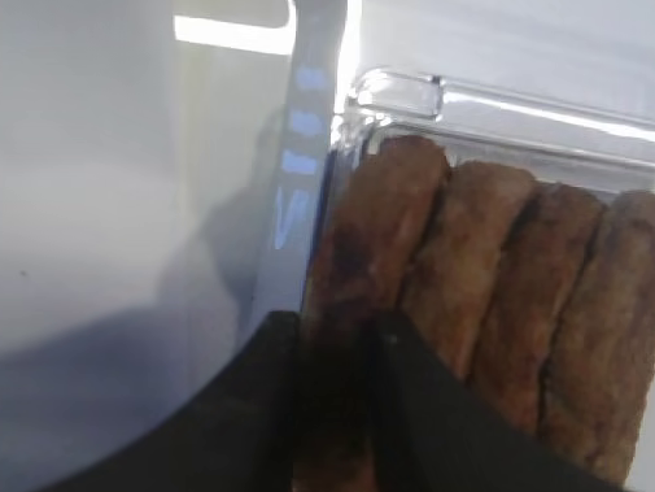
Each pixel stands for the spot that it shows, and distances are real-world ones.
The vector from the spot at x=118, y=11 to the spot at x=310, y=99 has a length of 54 millimeters.
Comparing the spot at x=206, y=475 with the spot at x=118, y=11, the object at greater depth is the spot at x=118, y=11.
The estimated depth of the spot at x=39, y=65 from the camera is 159 millimeters.
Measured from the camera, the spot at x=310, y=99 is 175 millimeters away.
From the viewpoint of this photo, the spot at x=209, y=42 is 169 millimeters away.
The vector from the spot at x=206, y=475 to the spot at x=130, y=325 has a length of 119 millimeters.
